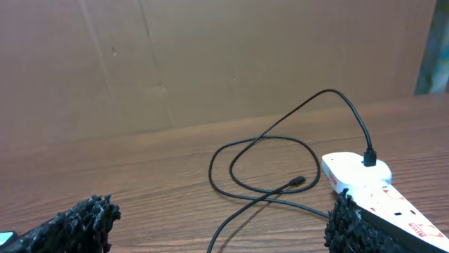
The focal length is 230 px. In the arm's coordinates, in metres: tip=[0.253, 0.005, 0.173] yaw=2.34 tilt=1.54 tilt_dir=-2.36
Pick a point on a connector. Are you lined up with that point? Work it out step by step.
Connector: pixel (370, 155)
Spot straight below the gripper: below the picture
Error right in the picture: about 0.168 m
Error up in the picture: about 0.169 m
Picture right, in the arm's axes = (cos(yaw), sin(yaw)) = (cos(2.34), sin(2.34)) = (-0.696, 0.718)
Picture up, in the arm's axes = (-sin(yaw), cos(yaw)) = (-0.718, -0.696)
Move = error right * picture right + error up * picture up = 0.168 * (-0.696, 0.718) + 0.169 * (-0.718, -0.696) = (-0.238, 0.003) m
New position = tip + move = (0.253, 0.005) + (-0.238, 0.003) = (0.015, 0.008) m
Distance to move = sqrt((-0.238)^2 + 0.003^2) = 0.238 m
Lined up (within 0.02 m)? 0.238 >= 0.02, so no
